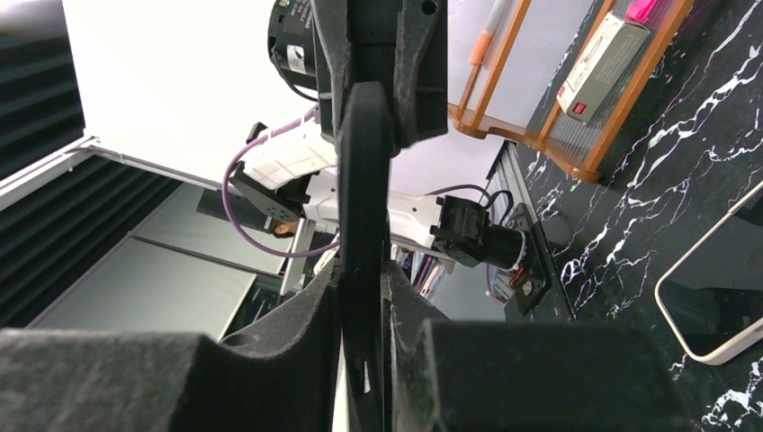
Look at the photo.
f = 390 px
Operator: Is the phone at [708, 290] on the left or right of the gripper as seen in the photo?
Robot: right
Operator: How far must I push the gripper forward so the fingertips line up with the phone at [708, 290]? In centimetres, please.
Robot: about 4.8 cm
